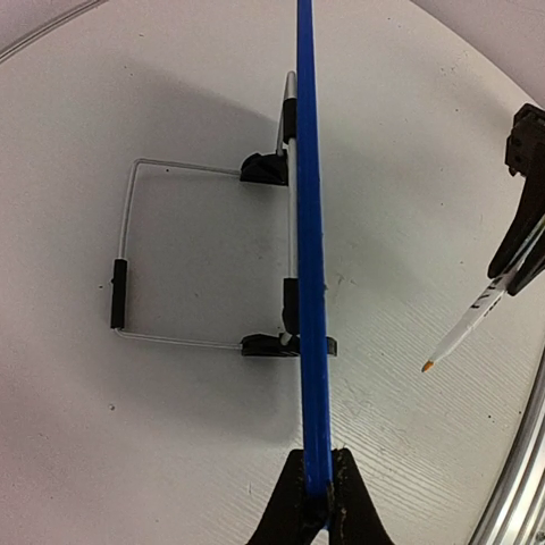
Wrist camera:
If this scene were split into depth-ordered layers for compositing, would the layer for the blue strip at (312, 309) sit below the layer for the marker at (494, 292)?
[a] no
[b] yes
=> [a]
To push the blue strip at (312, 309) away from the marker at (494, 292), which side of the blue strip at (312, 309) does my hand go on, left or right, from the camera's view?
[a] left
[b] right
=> [b]
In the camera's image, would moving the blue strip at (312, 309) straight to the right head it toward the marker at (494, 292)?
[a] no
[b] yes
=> [b]
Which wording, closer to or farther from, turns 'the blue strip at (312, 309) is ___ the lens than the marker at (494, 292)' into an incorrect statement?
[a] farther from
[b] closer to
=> [a]
